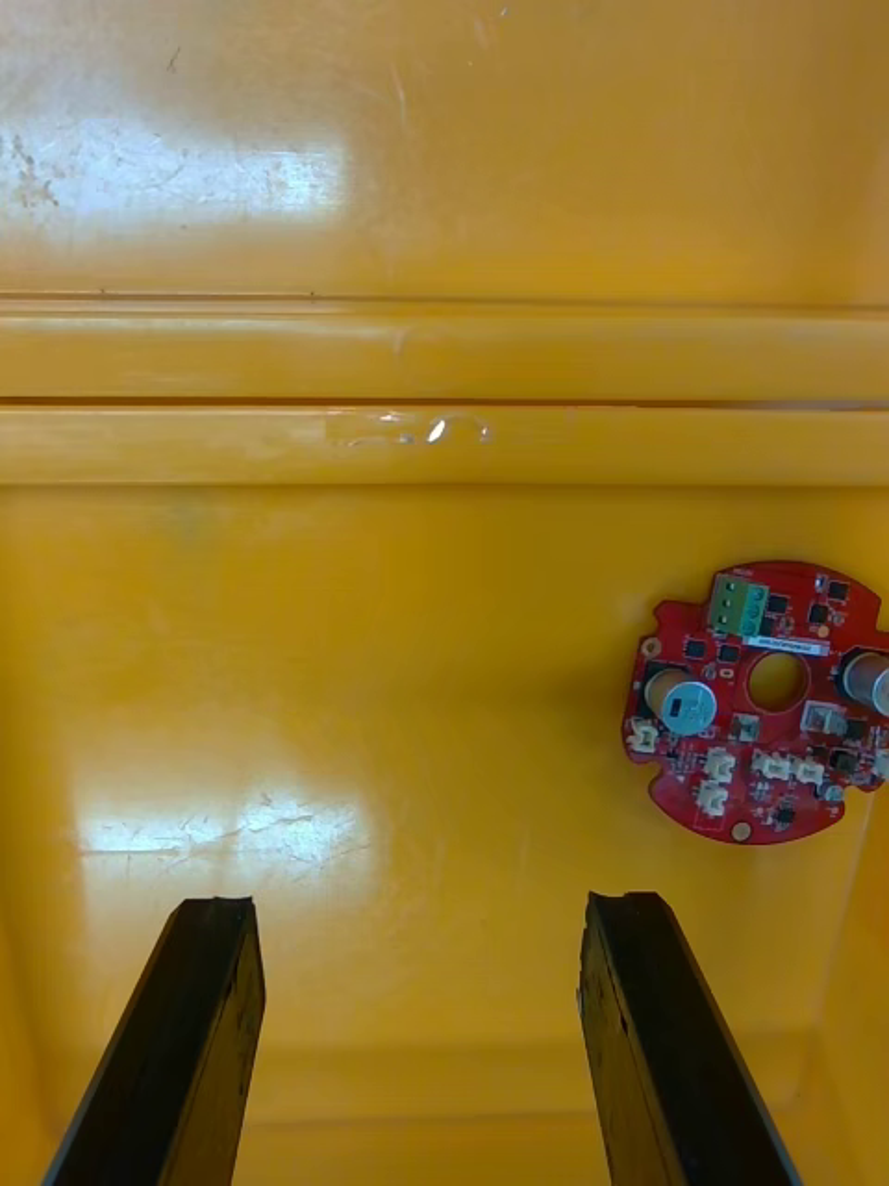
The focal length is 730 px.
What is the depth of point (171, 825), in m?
0.242
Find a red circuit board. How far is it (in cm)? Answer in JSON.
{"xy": [769, 775], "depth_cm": 22.6}
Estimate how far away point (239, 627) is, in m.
0.220
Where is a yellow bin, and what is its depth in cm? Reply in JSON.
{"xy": [347, 467], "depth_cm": 14.2}
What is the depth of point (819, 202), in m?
0.188
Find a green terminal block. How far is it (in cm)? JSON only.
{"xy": [741, 606], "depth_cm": 21.6}
